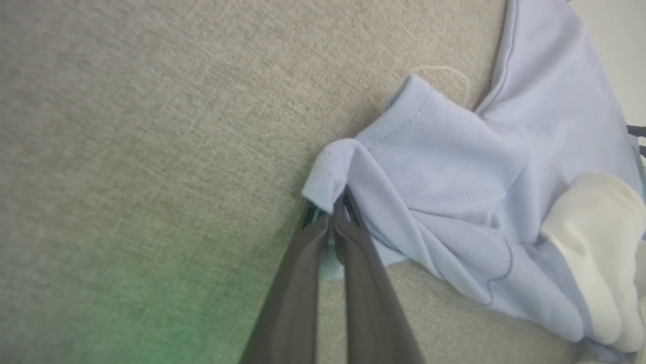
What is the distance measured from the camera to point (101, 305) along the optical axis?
76 mm

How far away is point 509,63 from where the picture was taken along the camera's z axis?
15.4 cm

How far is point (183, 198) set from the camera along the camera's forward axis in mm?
84

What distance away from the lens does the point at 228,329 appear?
9.1 centimetres

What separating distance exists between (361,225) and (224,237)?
4.9cm

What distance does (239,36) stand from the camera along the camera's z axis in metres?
0.09

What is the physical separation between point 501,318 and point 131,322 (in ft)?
0.62

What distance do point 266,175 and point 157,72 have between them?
4.9cm

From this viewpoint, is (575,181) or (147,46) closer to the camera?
(147,46)

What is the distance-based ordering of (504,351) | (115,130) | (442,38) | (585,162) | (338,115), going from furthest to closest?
(585,162) > (504,351) > (442,38) > (338,115) > (115,130)

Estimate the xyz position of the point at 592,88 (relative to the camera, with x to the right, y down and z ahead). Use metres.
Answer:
(0.217, -0.068, 0.186)

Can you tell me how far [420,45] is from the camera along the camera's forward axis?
12.3 centimetres

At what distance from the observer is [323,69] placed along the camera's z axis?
10.2 cm

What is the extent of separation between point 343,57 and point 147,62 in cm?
7.2

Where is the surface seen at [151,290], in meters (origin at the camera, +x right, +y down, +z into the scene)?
(-0.057, 0.040, 0.081)

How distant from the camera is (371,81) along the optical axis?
4.36 inches

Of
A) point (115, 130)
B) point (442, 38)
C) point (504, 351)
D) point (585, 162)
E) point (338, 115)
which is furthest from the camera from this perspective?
point (585, 162)

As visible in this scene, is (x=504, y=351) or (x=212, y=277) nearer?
(x=212, y=277)

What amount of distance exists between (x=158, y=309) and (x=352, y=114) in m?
0.10

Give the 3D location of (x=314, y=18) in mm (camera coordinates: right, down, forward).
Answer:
(-3, -64, 100)

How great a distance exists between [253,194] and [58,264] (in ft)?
0.20

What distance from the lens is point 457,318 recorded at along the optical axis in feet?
0.43

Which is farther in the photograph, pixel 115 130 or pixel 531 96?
pixel 531 96
